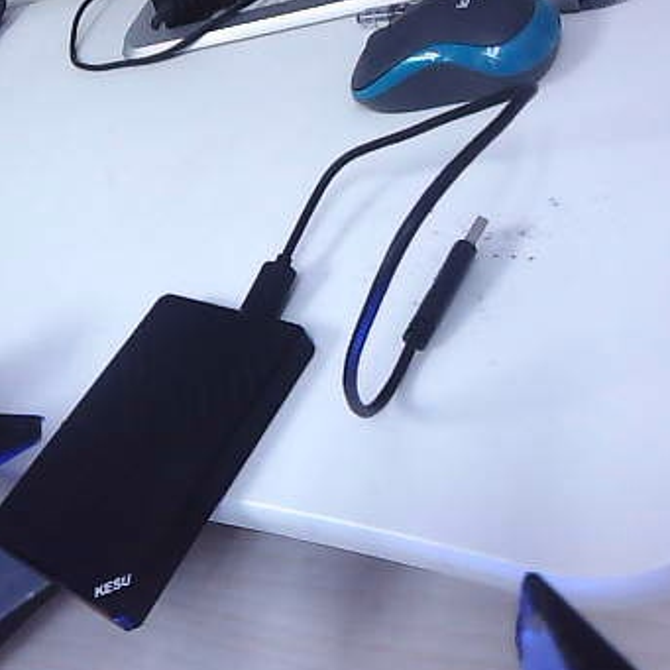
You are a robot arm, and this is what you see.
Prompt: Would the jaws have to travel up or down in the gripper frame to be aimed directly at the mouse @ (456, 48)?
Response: Down

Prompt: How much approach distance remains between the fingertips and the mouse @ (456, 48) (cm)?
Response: 30.9 cm

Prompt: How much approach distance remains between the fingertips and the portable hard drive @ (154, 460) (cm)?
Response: 16.6 cm

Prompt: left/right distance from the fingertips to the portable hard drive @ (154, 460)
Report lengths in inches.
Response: 1.3 in left

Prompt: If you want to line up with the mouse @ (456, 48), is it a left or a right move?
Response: Right

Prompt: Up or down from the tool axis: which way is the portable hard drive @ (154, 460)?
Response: Down

